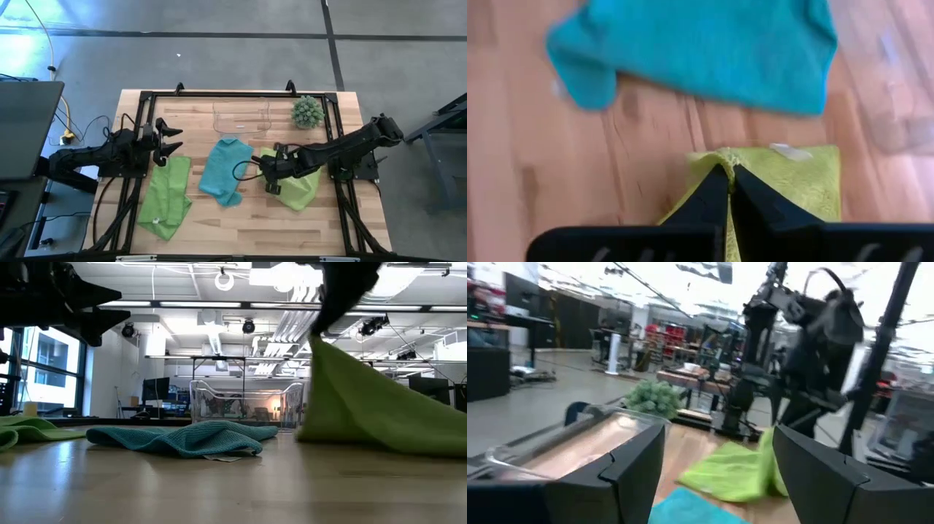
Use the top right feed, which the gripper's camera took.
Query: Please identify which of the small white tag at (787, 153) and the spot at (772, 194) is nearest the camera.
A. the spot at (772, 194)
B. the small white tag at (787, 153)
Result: A. the spot at (772, 194)
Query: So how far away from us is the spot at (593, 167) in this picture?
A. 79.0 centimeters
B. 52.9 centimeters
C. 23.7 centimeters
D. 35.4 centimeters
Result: C. 23.7 centimeters
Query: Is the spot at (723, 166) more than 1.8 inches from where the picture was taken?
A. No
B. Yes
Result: B. Yes
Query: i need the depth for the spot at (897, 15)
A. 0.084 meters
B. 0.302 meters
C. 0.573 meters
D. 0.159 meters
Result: B. 0.302 meters
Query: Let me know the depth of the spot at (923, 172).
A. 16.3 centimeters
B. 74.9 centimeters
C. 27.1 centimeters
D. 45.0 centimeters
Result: C. 27.1 centimeters
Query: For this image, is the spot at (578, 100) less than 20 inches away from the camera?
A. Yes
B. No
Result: A. Yes
